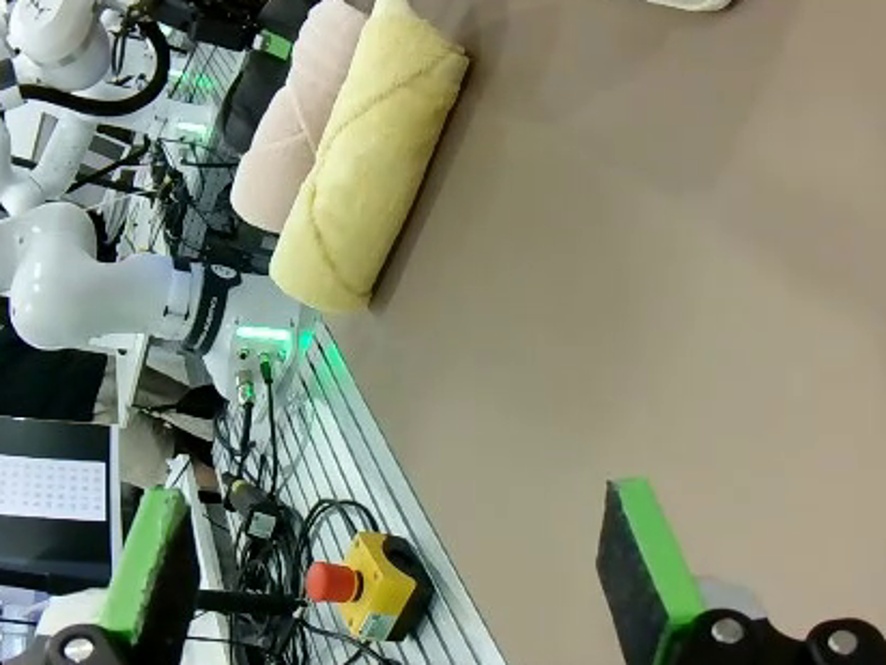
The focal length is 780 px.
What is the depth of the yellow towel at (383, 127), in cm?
55.2
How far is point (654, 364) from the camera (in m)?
0.327
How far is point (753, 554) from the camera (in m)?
0.259
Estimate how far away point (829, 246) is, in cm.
26.1
